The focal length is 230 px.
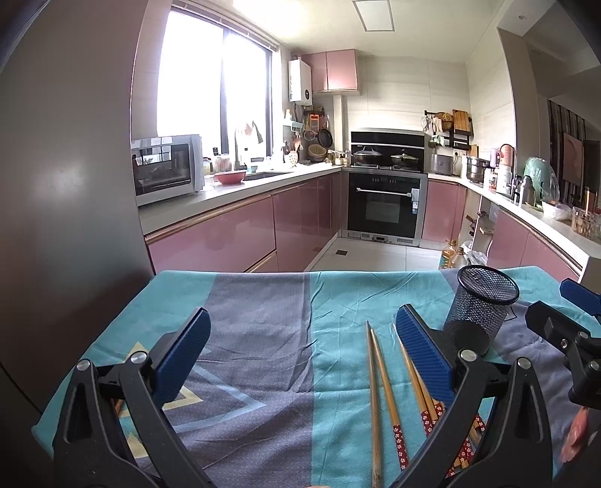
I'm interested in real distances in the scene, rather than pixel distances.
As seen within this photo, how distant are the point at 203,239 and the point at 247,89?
1747 mm

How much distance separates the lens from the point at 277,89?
6.687 feet

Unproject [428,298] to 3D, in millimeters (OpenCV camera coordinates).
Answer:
(208, 92, 334)

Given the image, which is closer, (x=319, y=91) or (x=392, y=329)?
(x=392, y=329)

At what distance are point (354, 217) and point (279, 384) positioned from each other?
7.665 ft

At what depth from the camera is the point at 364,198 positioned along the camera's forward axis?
2306mm

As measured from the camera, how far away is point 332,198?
7.265ft

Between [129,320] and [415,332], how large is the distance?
0.39 meters

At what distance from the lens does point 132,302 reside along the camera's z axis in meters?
0.31

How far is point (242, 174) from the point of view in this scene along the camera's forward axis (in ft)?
3.75

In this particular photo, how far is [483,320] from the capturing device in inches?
7.29

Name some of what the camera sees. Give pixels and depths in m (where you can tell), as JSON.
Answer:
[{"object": "cloth-covered table", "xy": [232, 300], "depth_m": 0.345}, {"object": "grey fridge", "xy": [67, 150]}, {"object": "cup", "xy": [480, 312], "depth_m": 0.187}]

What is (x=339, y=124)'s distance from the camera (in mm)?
2551

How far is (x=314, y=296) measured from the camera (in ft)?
1.17

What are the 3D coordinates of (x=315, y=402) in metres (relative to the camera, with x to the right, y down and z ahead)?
(0.012, 0.158, 0.188)

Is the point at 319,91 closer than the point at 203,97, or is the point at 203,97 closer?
the point at 203,97

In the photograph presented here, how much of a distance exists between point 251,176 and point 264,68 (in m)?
1.40

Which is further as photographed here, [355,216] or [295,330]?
[355,216]
